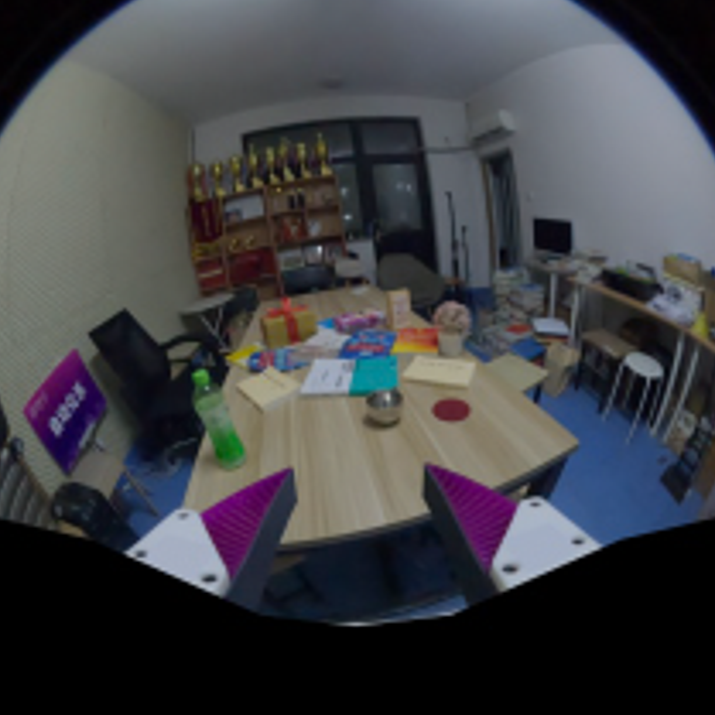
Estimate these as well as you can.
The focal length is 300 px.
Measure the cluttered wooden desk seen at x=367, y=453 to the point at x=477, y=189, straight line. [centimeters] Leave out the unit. 417.4
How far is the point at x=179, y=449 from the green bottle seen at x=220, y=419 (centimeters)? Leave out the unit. 153.2
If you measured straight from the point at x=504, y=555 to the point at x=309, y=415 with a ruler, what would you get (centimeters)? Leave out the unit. 68.5
